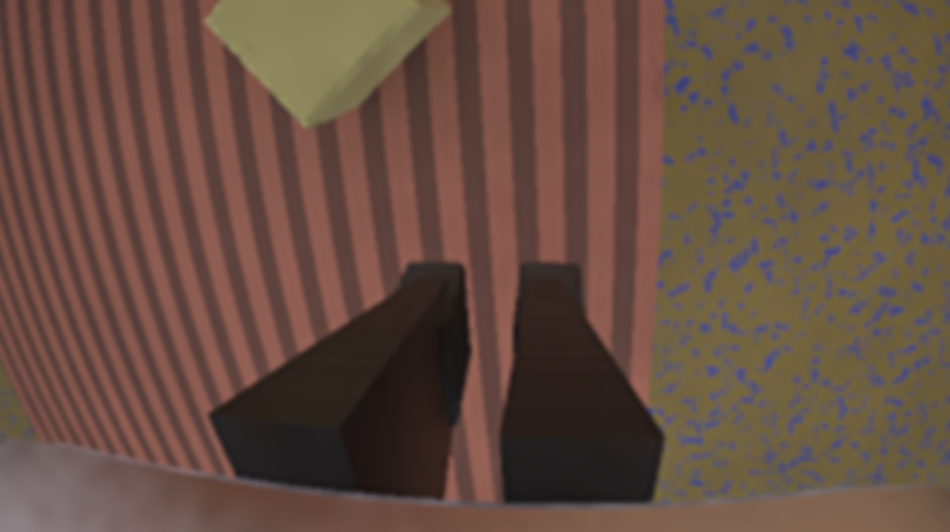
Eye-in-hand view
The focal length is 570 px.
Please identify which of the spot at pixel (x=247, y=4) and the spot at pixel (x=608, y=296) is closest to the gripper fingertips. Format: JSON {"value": "spot at pixel (x=608, y=296)"}
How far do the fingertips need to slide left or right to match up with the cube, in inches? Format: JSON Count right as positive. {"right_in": -1.2}
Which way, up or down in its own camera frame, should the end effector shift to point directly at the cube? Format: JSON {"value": "up"}
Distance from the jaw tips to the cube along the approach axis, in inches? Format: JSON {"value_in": 0.5}
